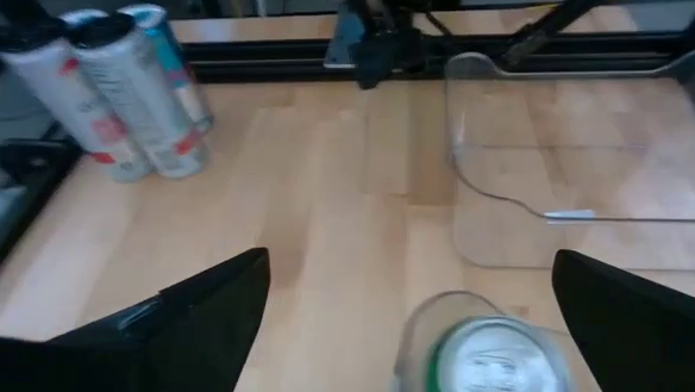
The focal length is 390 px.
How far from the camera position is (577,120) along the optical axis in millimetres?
427

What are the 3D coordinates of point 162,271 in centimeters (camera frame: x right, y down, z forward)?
(-16.8, 6.8, 35.6)

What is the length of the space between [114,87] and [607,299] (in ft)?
1.235

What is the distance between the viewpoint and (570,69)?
47.5cm

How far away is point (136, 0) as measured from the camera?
2.665 m

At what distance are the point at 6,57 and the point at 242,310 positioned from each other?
1.195 feet

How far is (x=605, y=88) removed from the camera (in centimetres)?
45.6

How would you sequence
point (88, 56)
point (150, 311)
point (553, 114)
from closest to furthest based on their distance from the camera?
point (150, 311), point (88, 56), point (553, 114)

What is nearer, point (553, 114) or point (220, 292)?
point (220, 292)

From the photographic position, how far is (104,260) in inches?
14.51

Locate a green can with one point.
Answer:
(492, 366)

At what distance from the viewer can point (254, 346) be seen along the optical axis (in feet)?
0.996

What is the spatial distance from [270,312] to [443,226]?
0.171m

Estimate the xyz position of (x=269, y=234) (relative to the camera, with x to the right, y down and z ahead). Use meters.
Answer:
(-0.074, 0.036, 0.370)

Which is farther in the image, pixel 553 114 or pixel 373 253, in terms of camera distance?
pixel 553 114

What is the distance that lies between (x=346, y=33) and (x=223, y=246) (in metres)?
0.346

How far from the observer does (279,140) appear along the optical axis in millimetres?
452

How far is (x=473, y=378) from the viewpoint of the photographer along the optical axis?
0.161 metres
